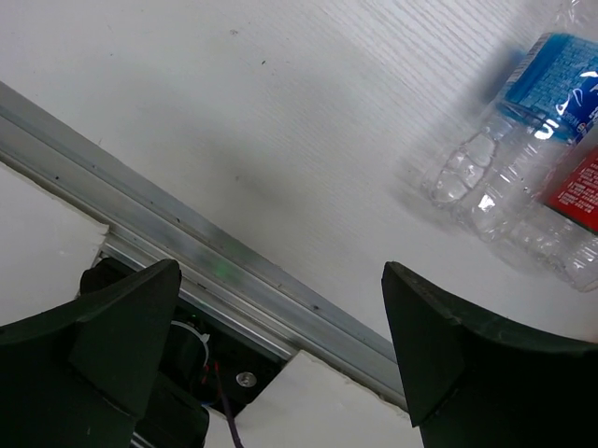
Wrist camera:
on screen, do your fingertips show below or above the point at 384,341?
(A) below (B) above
B
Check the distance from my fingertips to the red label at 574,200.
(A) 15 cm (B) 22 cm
B
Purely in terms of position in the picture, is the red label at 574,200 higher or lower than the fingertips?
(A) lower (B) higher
B
